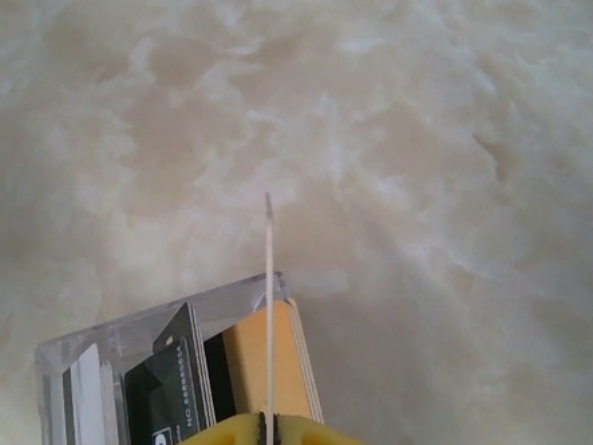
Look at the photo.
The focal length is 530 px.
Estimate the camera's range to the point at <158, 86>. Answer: approximately 30 centimeters
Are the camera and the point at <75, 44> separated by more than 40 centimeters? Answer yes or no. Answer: no
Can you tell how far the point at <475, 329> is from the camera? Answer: approximately 23 centimeters
